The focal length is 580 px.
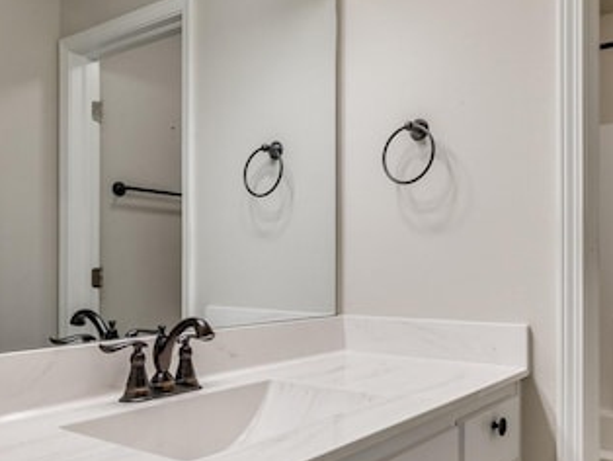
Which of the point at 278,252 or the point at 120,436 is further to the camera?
the point at 278,252

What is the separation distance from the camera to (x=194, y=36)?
1421mm

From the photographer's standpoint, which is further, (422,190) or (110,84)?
(422,190)

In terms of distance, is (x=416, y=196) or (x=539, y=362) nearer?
(x=539, y=362)

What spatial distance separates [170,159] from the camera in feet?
4.51

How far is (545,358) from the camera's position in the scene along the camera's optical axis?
4.17ft

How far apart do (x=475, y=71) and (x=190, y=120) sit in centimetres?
70

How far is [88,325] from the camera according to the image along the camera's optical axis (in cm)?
116

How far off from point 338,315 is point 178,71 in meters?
0.76

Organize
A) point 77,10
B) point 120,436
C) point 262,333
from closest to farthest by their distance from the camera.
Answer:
point 120,436, point 77,10, point 262,333

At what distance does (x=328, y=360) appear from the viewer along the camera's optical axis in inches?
59.4

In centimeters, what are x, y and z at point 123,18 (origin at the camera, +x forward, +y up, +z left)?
(127, 43, 36)

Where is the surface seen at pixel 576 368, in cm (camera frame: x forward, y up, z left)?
(122, -31, -62)

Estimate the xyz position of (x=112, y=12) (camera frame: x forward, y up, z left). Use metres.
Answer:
(1.25, 0.43, 0.37)

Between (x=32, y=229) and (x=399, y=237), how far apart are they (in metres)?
0.86

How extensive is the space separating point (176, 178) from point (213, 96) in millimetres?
244

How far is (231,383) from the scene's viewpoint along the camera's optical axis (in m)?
1.24

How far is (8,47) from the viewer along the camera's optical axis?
3.60 ft

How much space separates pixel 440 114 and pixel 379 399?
79 cm

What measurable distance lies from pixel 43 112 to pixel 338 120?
0.82 meters

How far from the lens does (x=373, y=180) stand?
1621 millimetres

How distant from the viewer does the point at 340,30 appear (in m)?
1.74

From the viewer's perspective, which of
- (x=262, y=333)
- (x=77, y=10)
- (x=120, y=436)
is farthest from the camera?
(x=262, y=333)
